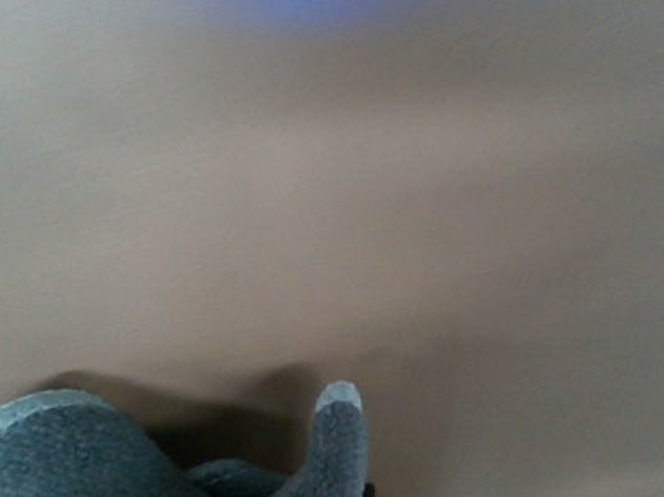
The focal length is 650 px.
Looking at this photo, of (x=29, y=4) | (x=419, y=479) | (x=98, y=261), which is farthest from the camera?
(x=419, y=479)

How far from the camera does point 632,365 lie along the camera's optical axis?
160 millimetres

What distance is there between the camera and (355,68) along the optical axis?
5.18 inches

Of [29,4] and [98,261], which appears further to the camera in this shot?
[98,261]

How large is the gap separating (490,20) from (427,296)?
0.061 meters

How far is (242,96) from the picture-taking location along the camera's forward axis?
0.134 meters

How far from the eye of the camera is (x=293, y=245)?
5.78 inches

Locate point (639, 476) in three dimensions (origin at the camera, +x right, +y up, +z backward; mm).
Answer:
(87, -65, -174)

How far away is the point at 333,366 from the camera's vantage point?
15.9 centimetres

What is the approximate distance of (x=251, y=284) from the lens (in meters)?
0.151

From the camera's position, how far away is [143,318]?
0.154 m

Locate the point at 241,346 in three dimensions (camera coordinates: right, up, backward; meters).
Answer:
(-0.021, -0.024, -0.157)

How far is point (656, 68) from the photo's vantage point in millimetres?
131

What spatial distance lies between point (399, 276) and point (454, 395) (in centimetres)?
3.7

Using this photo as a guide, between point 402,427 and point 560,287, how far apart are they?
0.054m

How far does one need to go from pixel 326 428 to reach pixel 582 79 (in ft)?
0.292

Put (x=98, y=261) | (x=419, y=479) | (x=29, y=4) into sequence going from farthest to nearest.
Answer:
(x=419, y=479), (x=98, y=261), (x=29, y=4)

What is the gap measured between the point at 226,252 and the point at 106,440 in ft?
0.162

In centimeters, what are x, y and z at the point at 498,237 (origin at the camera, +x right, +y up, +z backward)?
(3.8, 0.2, -14.6)

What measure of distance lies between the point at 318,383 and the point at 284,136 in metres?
0.062

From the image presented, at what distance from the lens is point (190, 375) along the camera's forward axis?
0.160m

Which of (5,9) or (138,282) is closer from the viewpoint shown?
(5,9)

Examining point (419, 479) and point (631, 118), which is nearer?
point (631, 118)
